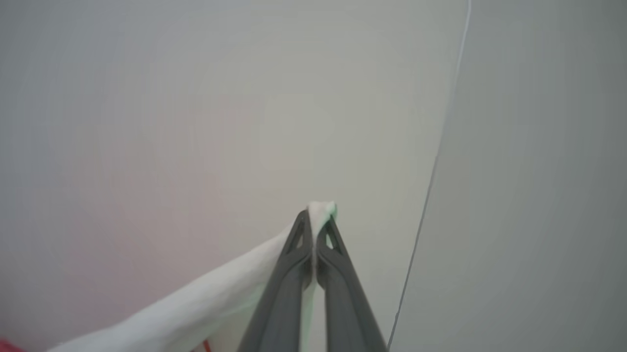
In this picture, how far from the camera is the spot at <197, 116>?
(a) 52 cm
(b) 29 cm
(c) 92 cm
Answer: (b)
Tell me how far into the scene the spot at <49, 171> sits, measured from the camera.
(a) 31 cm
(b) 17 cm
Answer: (a)
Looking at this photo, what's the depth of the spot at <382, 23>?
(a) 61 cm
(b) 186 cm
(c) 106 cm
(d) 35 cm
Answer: (d)
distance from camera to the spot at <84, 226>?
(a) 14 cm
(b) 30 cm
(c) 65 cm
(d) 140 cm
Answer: (b)
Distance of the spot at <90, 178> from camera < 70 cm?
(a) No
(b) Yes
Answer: (b)
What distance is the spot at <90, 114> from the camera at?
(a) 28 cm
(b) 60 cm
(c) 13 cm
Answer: (a)
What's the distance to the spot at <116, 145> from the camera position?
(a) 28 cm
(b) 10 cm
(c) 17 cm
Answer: (a)
